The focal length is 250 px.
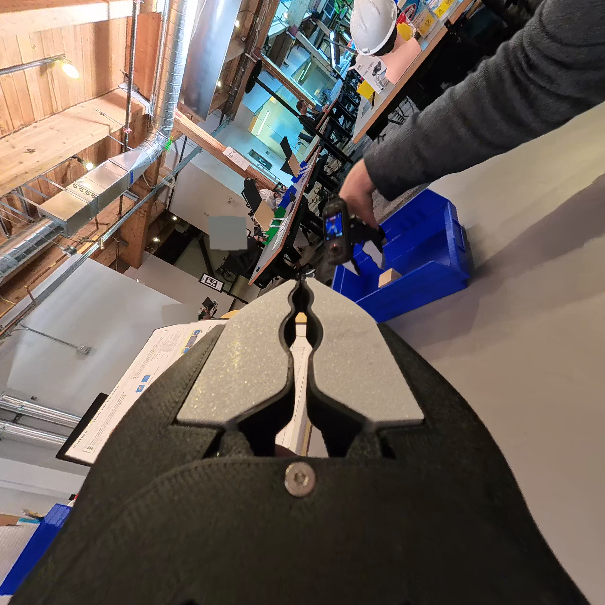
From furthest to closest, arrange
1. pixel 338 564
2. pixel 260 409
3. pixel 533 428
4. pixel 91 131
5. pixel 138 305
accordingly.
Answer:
pixel 138 305 > pixel 91 131 > pixel 533 428 > pixel 260 409 > pixel 338 564

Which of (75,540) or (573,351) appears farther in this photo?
(573,351)

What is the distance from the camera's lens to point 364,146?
437.5 centimetres

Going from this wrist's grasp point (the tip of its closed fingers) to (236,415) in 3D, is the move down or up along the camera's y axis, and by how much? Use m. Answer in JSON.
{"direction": "down", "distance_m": 0.039}

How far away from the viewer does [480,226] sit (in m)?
0.487

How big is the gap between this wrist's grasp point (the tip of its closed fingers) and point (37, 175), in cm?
393.1

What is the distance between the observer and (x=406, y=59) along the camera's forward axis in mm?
1308

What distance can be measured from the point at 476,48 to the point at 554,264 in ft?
6.354

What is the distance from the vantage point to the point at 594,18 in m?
0.246

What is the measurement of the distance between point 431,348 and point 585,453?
0.215 m

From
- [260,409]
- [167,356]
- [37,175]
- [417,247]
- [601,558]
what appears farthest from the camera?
[37,175]

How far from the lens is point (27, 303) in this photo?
131.81 inches

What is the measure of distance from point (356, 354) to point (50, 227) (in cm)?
380.2

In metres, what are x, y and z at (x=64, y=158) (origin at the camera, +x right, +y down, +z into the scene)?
(-2.653, -1.600, 2.829)

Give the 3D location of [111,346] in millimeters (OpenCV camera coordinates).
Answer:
(-2912, 670, 3868)

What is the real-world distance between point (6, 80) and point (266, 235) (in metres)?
2.711

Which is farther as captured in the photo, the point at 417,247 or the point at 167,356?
the point at 417,247

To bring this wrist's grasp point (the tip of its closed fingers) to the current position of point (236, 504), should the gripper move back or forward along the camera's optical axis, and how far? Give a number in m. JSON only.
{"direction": "back", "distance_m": 0.097}

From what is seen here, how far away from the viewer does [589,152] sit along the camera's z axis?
0.381 m

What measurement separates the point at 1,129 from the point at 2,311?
2.120 metres

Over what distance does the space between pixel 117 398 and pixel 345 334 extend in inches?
23.54

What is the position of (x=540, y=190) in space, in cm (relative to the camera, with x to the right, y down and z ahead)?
(39.2, -18.4, 41.8)

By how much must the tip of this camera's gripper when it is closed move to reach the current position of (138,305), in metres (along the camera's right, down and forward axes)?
(-2.789, 0.067, 4.165)

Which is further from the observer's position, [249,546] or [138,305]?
[138,305]

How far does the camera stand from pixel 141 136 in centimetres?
435.1

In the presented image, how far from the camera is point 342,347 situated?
0.277 feet

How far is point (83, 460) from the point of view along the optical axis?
0.431m
